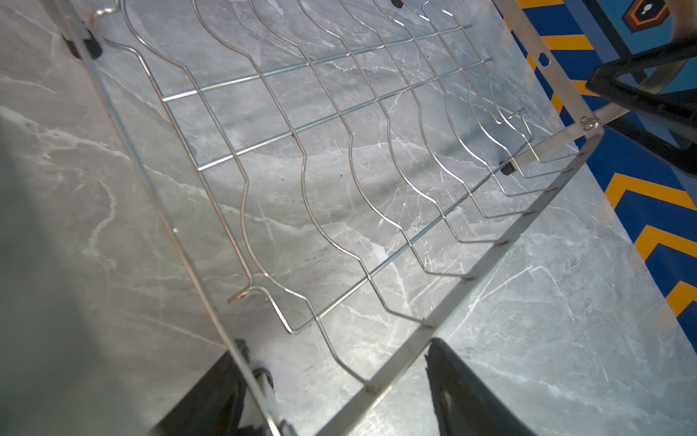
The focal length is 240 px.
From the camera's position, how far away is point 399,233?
206mm

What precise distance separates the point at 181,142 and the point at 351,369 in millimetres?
182

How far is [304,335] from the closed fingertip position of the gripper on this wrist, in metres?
0.071

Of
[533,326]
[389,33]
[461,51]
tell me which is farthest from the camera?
[461,51]

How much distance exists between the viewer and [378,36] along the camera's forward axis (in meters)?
0.269

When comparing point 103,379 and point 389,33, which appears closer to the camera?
point 103,379

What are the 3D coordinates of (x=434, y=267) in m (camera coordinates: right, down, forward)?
(0.080, 0.043, 0.209)

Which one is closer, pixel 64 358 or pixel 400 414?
pixel 64 358

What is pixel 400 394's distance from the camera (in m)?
0.169

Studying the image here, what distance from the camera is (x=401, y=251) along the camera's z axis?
201mm

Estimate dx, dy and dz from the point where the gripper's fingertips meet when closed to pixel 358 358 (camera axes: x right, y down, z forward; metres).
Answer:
(0.012, 0.041, 0.071)

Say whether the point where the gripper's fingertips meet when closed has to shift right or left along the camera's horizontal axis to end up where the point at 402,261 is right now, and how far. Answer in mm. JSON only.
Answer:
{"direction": "right", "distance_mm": 50}

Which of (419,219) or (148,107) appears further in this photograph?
(419,219)

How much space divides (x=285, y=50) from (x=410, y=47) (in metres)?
0.152

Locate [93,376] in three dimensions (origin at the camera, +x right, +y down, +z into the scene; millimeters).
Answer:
(-121, 75, 119)

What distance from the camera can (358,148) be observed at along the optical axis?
21.6 cm

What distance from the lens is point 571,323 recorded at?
25.0cm

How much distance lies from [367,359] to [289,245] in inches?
3.61

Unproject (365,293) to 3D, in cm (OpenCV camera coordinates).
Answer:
(1.8, 5.5, 18.1)

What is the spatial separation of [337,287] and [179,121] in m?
0.154

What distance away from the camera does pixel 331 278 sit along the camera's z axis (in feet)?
0.573

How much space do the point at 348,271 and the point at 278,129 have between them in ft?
0.385

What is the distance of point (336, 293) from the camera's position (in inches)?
6.81

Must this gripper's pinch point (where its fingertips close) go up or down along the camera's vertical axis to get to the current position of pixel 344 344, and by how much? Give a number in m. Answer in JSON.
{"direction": "down", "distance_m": 0.032}

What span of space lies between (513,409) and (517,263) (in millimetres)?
119

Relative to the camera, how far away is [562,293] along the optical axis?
0.258m

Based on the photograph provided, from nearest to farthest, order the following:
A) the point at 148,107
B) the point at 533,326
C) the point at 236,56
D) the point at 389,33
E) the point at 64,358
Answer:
the point at 64,358
the point at 148,107
the point at 236,56
the point at 533,326
the point at 389,33
